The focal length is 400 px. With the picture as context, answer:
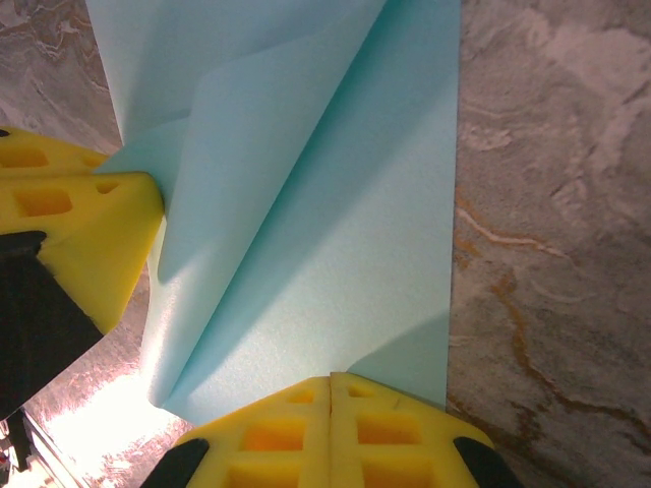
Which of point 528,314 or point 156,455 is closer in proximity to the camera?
point 528,314

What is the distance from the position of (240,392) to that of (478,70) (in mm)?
102

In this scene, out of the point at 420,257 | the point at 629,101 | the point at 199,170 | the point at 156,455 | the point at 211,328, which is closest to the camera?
the point at 629,101

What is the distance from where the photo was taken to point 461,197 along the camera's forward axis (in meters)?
0.07

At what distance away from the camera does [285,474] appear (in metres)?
0.06

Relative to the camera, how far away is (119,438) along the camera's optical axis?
194mm

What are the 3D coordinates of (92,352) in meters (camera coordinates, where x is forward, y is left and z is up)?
(0.187, 0.111, -0.051)

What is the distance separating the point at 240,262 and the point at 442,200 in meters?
0.05

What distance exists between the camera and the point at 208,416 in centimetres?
13.1

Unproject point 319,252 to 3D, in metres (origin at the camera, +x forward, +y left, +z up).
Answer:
(0.086, 0.001, -0.002)

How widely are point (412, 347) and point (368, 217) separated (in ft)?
0.09

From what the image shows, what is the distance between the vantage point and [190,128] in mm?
94

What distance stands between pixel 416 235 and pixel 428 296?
12 mm

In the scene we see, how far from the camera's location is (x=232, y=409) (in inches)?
4.77

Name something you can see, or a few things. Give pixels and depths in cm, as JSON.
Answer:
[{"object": "sheet", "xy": [314, 234], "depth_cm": 8.5}]

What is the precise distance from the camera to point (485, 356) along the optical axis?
0.07 m

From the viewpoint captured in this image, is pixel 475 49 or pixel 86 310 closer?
pixel 475 49

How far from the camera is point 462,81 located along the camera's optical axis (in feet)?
0.20
